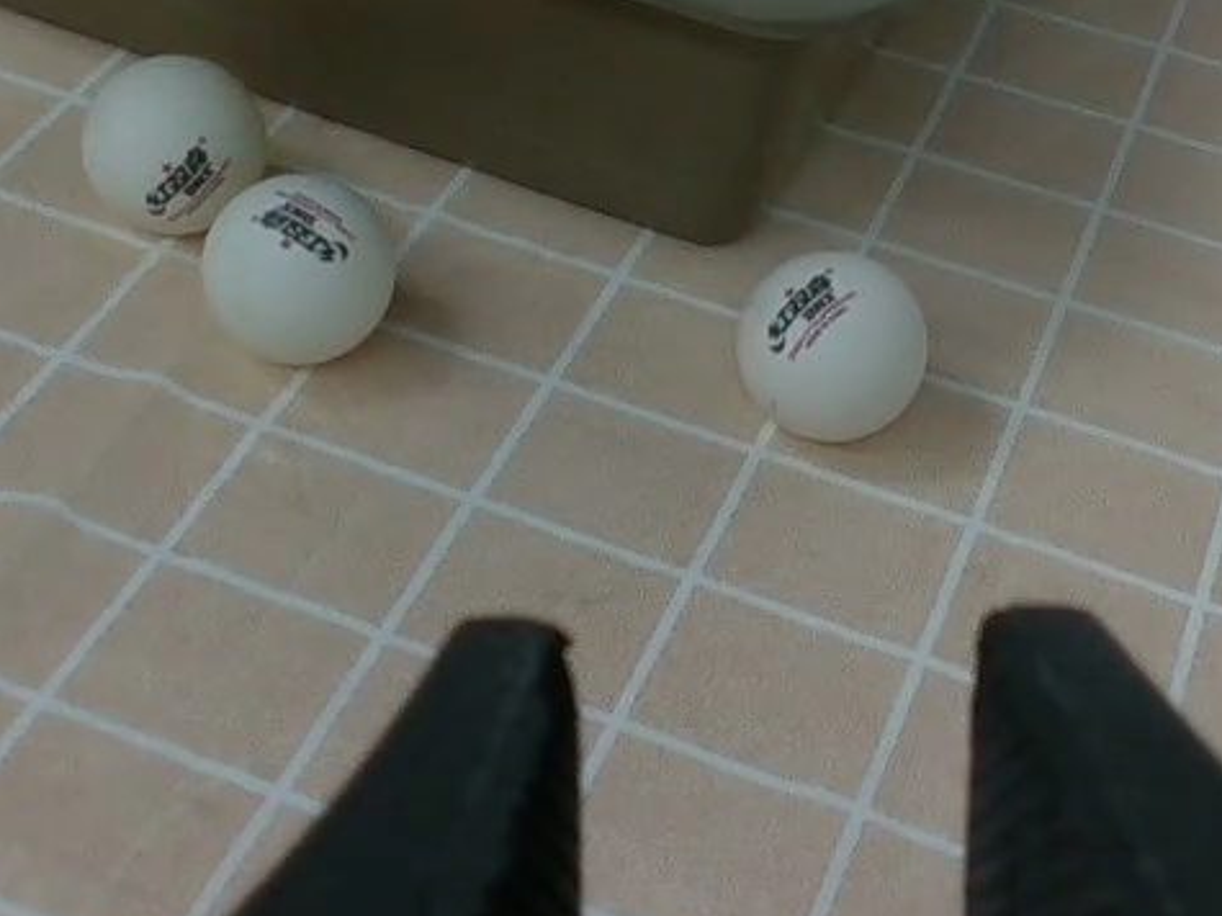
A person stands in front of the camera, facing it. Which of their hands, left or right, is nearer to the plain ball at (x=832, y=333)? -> Left
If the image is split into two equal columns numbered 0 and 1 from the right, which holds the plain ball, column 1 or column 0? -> Column 0
